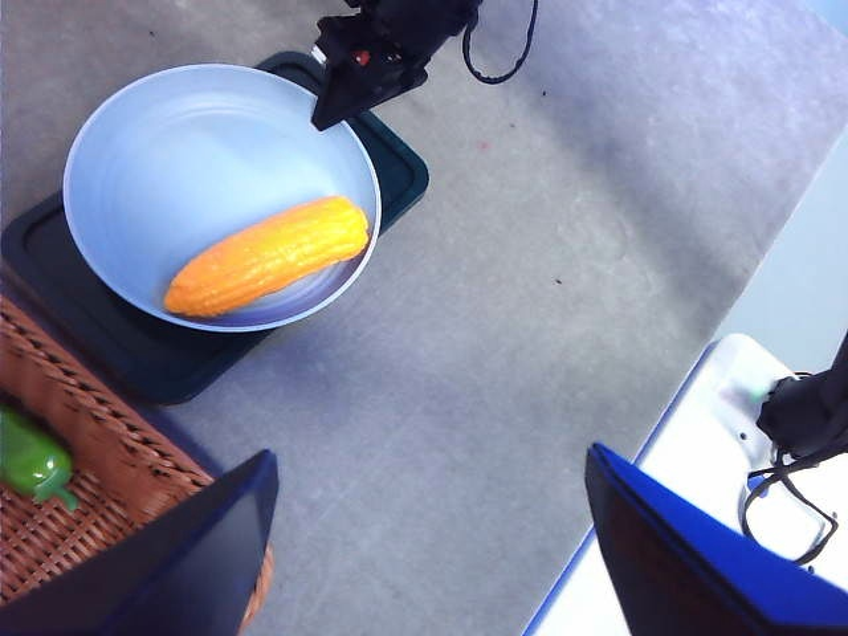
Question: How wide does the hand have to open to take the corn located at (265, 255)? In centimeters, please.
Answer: 4.7 centimeters.

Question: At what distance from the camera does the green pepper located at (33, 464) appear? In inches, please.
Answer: 12.4 inches.

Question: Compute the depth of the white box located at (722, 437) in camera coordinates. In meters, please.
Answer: 0.482 meters.

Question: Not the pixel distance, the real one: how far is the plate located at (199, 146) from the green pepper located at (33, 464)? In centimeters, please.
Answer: 24.7 centimeters.

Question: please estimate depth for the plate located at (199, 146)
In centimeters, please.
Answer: 45.0 centimeters.

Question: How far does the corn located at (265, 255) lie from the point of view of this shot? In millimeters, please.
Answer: 395 millimeters.

